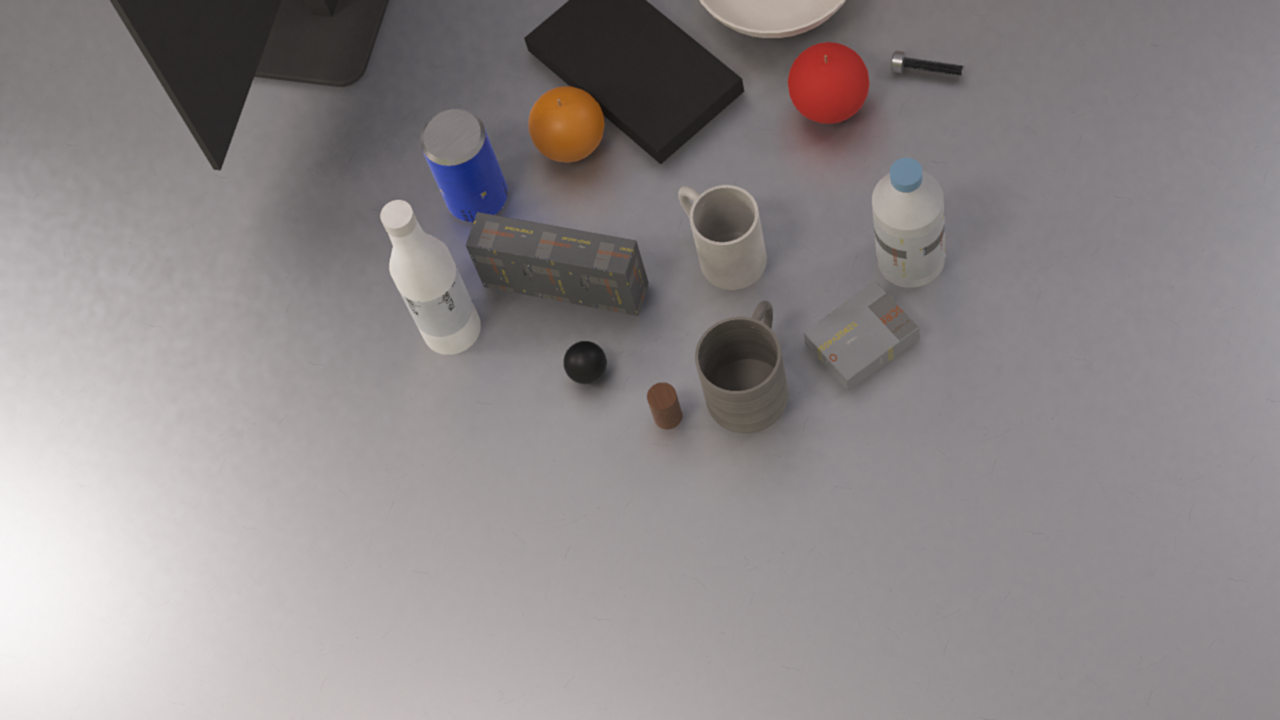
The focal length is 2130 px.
Question: Find the distance between the bottle at [909, 225] and the camera.
A) 7 ft
B) 4 ft
Answer: A)

Question: Measure the cylinder at [664, 405] to the can at [464, 164], straight line. Measure in feet. No need to be exact.
Answer: 1 ft

Question: How far does the camera sit from the cylinder at [664, 405]?
A) 7 ft
B) 33 ft
C) 19 ft
D) 11 ft
Answer: A)

Question: Guess how far pixel [891, 239] is from the lens.
A) 4 ft
B) 7 ft
Answer: B)

Question: How far back from the lens is the box at [558, 263]?
A) 5 ft
B) 7 ft
Answer: B)

Question: Estimate the distance that separates the box at [558, 263] and the bottle at [909, 225]. Measure in feet. No need to be exact.
Answer: 1 ft

Question: need distance pixel [749, 367] to pixel [836, 114]
Measure in feet. No need to be exact.
Answer: 1 ft

Question: how far away is the can at [464, 164] from the camera in this shot
A) 7 ft
B) 10 ft
Answer: A)

